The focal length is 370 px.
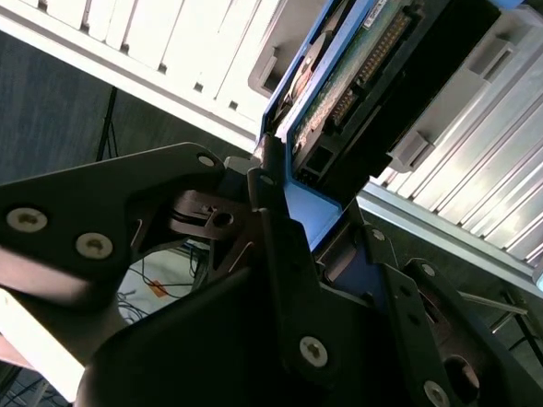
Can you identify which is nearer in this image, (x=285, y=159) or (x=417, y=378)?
(x=417, y=378)

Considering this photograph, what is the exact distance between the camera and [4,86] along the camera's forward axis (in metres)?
1.219

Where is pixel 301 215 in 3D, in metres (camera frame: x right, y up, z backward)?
(0.011, -0.004, -0.131)

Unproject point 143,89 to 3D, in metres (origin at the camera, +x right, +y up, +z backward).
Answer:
(-0.134, 0.119, -0.381)

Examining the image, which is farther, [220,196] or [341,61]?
[341,61]

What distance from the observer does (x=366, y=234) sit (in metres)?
0.120

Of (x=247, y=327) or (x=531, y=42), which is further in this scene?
(x=531, y=42)

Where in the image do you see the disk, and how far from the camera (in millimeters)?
(351, 75), 112 millimeters

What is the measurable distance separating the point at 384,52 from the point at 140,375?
100 mm

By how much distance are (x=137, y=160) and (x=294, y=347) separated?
0.200 ft

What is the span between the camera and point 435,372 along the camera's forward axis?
0.074 metres

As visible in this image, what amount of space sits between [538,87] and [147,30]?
1.293ft

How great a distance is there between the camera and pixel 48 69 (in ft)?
3.868

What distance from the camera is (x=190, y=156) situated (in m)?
0.107

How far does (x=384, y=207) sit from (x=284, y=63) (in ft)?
0.699

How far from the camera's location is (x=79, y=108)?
1247 mm

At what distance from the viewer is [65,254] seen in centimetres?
6.4

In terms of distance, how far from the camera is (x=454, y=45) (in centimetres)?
9.8
